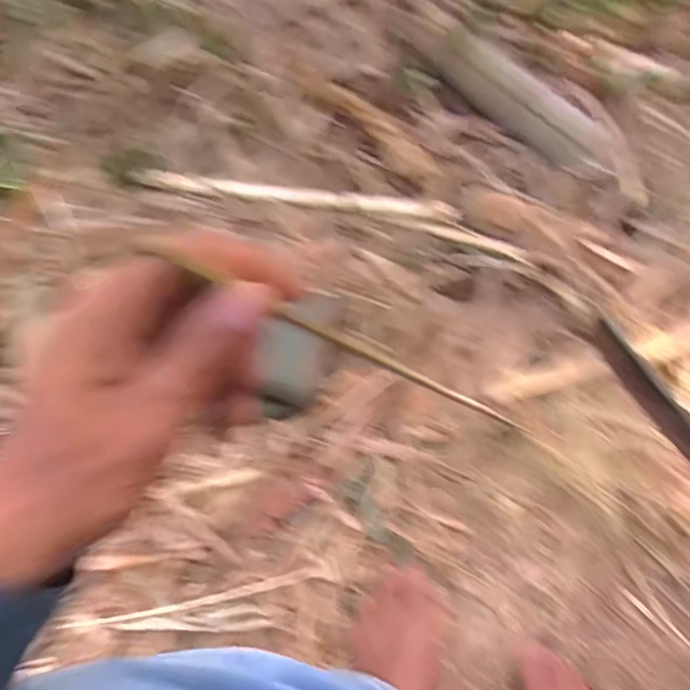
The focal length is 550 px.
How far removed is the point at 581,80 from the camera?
3.503 ft

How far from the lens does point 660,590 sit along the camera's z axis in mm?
627

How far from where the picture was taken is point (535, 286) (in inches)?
32.89

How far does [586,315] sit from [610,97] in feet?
1.50

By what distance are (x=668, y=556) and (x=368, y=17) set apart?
991 millimetres

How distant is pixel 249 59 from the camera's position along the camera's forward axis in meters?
1.01

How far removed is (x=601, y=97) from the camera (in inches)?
40.28

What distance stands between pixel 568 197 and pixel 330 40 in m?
0.51

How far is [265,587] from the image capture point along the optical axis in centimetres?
61.3

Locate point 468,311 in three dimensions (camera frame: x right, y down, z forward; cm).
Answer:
(18.4, -5.0, 82.3)

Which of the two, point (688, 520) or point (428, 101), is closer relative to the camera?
point (688, 520)

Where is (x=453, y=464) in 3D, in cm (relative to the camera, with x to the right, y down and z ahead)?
(13.7, 15.2, 70.4)

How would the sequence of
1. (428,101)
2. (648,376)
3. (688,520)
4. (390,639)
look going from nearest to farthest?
(648,376)
(390,639)
(688,520)
(428,101)

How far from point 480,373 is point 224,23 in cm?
84.5

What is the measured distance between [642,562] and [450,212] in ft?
1.78

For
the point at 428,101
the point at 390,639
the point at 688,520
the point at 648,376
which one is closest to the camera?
the point at 648,376

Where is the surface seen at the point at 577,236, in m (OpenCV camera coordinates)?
(0.346, -0.161, 0.825)

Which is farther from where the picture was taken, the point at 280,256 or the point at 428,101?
the point at 428,101

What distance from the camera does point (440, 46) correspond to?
0.95 meters

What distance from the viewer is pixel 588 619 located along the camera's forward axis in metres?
0.61

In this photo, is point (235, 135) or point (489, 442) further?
point (235, 135)

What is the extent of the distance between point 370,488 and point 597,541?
0.898 feet

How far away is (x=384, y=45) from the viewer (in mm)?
1003
